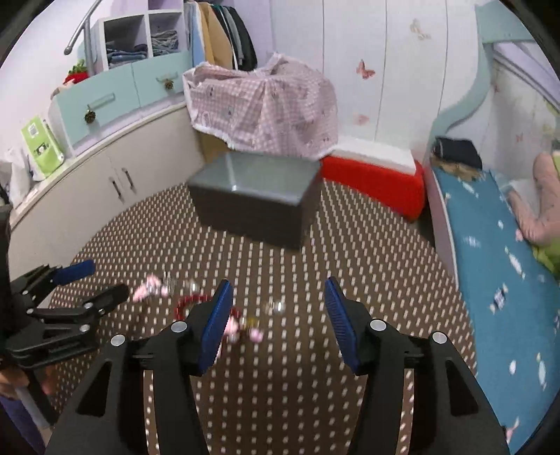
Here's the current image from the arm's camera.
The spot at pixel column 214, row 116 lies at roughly 0.87 metres from the camera.
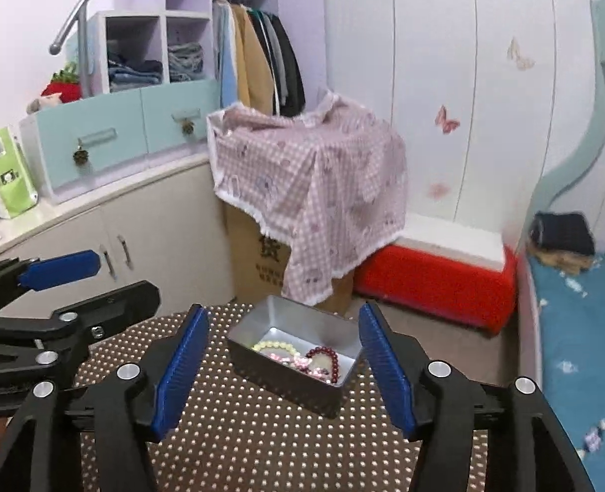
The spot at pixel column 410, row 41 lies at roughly 1.19 metres from the camera.
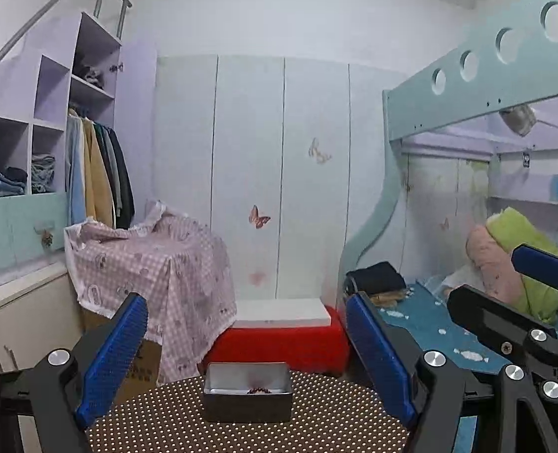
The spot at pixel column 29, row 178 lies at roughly 0.86 metres from the camera.
